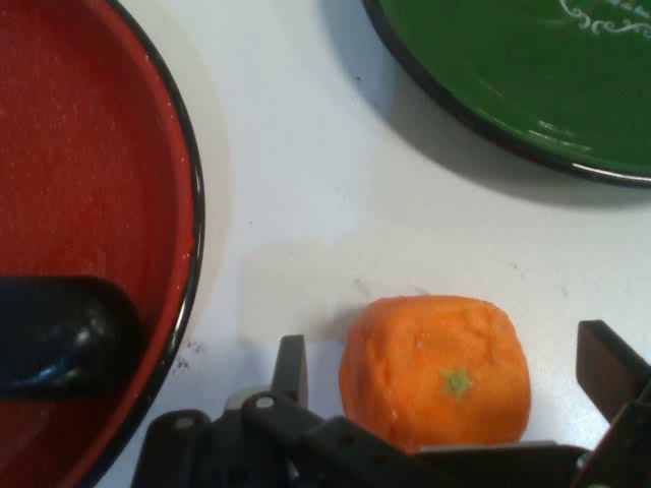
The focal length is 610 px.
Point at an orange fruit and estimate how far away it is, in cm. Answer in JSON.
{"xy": [434, 373], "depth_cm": 17.7}
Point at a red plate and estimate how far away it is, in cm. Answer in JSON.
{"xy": [103, 198], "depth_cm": 23.3}
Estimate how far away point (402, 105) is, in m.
0.250
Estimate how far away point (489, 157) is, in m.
0.246
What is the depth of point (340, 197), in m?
0.240
